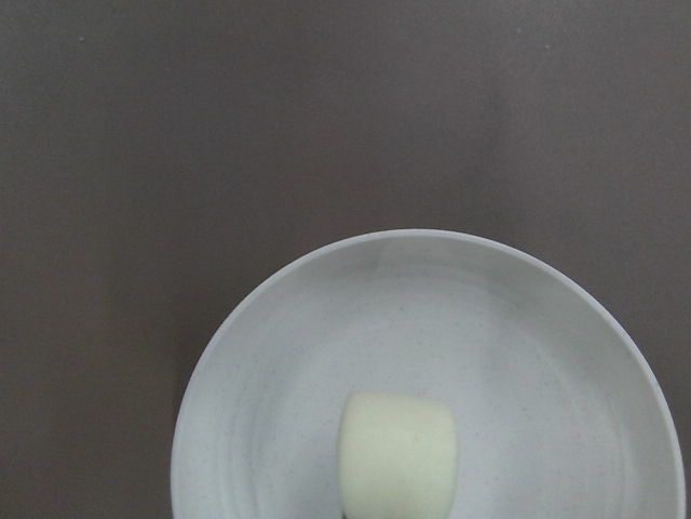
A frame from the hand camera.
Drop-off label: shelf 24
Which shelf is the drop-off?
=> The drop-off is shelf 24.
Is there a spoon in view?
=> No, there isn't.
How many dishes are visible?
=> There is one dish.
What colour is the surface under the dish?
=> The surface is a dark brownish grey.
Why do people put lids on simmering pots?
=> A lid keeps heat and steam in, so food cooks with less energy.
How far would I have to move to get from the plate near (269, 368) to the bun near (396, 452) in a straight line, in centimetres? Format: JSON
=> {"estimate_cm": 8.0}
Tell me if the bun near (396, 452) is beyond 30 cm from the camera. Format: JSON
=> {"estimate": false}
